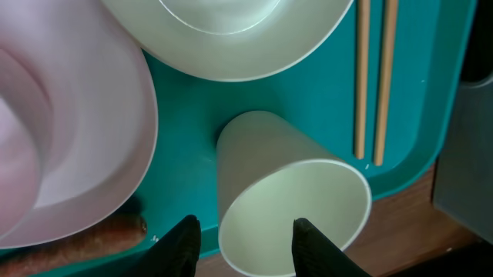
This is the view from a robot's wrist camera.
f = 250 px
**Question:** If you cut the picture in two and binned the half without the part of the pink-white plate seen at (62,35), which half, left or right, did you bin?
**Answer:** Right

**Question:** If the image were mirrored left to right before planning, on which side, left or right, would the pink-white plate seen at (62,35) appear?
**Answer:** Right

